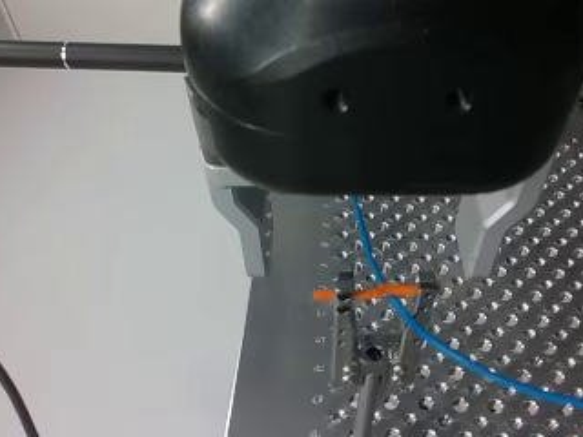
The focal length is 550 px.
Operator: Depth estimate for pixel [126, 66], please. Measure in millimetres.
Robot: Roughly 654 mm.
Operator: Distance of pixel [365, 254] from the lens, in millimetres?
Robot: Depth: 386 mm.
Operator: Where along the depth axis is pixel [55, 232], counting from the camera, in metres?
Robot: Around 1.203 m.
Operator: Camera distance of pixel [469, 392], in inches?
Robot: Maybe 12.5 in.
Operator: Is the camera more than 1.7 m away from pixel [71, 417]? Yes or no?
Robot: No.
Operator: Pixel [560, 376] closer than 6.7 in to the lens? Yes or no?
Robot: No.
